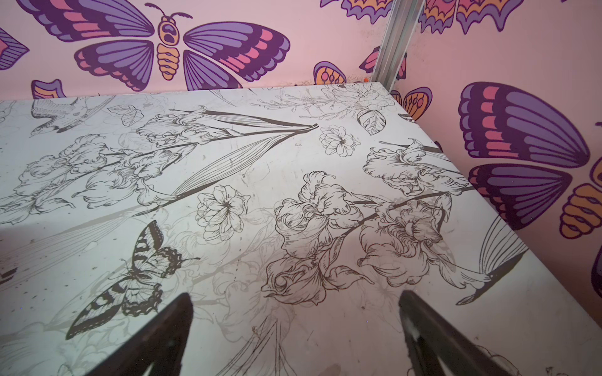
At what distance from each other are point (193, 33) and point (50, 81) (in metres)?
0.240

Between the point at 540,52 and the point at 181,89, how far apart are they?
19.52 inches

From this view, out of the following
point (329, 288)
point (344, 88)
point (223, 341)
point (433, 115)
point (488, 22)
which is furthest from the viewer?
point (344, 88)

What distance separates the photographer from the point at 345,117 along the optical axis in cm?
34.3

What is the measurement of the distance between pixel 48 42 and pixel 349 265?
0.505 m

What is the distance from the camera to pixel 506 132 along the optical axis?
25.7 centimetres

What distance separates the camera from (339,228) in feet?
0.702

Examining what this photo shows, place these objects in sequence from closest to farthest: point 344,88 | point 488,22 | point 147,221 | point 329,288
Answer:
point 329,288
point 147,221
point 488,22
point 344,88

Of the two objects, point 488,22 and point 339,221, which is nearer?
point 339,221

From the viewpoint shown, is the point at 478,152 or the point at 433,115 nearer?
the point at 478,152

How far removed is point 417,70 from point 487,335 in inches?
14.85

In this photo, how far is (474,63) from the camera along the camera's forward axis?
28.3 centimetres

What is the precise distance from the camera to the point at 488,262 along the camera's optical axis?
199mm

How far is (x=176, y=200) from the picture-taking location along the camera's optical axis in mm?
225

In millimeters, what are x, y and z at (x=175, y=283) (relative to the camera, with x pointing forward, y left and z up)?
(173, 100, -75)

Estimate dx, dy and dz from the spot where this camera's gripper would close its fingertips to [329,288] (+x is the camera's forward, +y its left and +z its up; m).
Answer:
(0.082, -0.027, -0.029)

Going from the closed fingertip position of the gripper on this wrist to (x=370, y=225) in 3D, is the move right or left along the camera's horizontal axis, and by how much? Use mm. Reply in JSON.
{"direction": "right", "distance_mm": 75}

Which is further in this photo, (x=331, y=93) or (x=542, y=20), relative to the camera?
(x=331, y=93)

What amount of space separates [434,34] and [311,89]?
20.9 centimetres

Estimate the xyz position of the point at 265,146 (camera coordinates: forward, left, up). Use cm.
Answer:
(28.8, 4.3, 5.1)

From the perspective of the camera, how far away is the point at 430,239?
21.1 centimetres

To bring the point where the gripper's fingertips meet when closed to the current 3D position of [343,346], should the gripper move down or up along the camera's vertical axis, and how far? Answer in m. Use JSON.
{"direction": "down", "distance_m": 0.057}

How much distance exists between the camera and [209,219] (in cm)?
21.2

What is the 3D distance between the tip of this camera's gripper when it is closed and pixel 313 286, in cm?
8.8

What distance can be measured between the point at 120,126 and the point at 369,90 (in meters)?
0.412

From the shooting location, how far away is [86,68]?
13.32 inches

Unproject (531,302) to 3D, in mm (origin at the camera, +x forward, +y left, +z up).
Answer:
(177, -198, -92)
